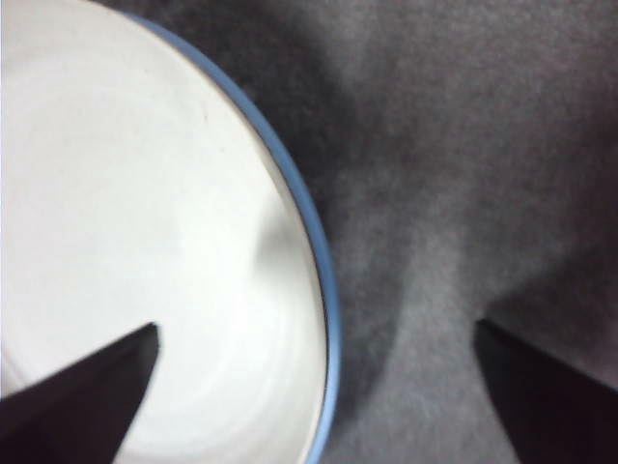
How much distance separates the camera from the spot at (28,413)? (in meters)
0.077
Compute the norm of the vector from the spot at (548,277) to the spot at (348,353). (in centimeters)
6.6
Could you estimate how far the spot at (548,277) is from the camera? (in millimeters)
115
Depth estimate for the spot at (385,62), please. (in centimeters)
12.3
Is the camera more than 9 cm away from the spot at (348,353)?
Yes.
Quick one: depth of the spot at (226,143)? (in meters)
0.127
